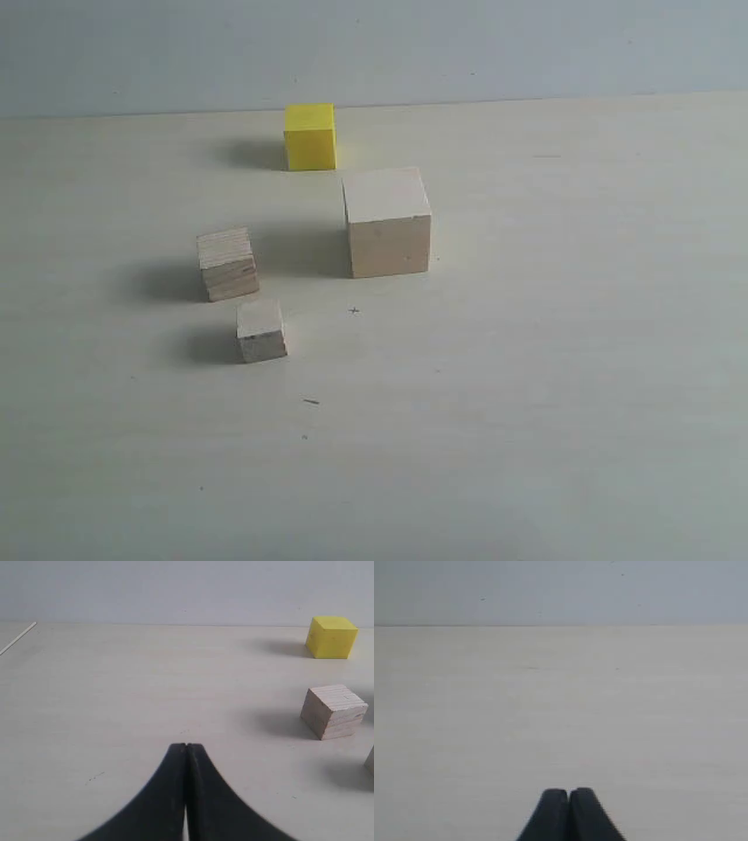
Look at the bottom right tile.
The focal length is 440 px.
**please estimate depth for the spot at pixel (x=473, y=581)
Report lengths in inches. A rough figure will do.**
26

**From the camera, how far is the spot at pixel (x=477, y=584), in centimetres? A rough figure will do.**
66

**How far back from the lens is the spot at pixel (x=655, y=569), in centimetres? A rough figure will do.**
64

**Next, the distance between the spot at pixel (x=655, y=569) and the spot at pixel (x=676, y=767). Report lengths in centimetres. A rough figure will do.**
35

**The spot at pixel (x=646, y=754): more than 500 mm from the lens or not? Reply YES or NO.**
NO

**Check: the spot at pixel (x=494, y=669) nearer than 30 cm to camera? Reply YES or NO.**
NO

